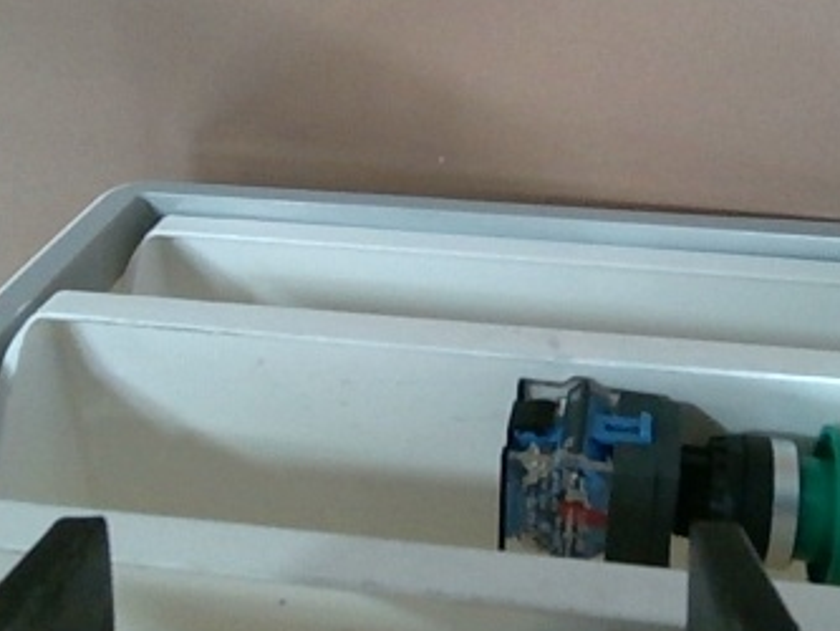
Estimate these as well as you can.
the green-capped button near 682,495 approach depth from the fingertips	0.051 m
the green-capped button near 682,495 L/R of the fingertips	Right
